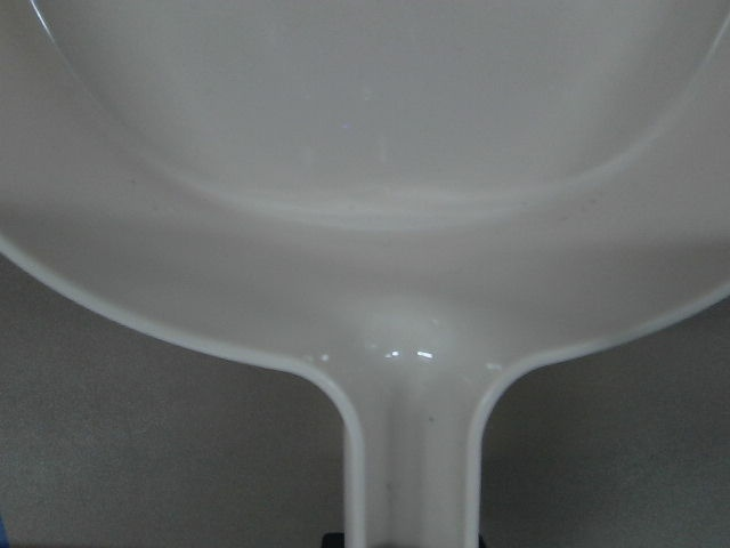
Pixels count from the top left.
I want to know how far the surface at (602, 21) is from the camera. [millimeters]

Depth: 152 millimeters.

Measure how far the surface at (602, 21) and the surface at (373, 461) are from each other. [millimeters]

That's roughly 138 millimeters.

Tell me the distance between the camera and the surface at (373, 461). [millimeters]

128 millimeters from the camera.

